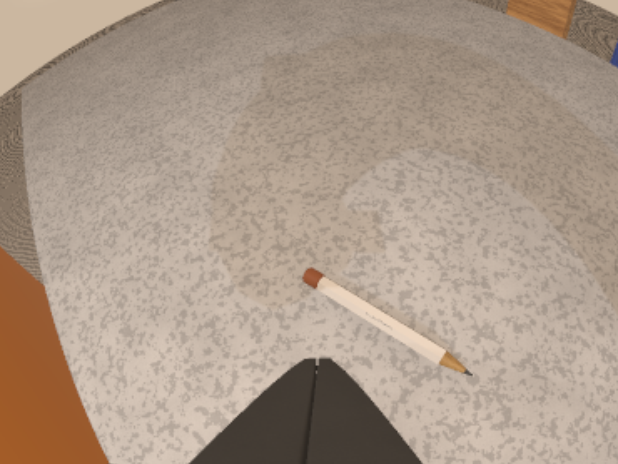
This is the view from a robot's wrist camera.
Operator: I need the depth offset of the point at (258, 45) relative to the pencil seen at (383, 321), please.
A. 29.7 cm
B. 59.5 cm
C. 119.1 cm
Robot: A
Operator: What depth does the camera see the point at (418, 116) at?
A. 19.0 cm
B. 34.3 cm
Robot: B
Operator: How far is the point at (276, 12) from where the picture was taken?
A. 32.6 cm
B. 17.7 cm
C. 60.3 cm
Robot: C
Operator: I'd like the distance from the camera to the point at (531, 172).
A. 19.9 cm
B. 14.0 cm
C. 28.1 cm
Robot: C
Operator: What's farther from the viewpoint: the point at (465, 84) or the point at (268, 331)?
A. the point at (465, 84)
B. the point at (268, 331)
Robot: A
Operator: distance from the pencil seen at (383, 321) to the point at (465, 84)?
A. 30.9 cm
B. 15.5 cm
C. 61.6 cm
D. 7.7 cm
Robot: A
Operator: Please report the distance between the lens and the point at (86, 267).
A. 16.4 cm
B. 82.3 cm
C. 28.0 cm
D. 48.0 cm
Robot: C
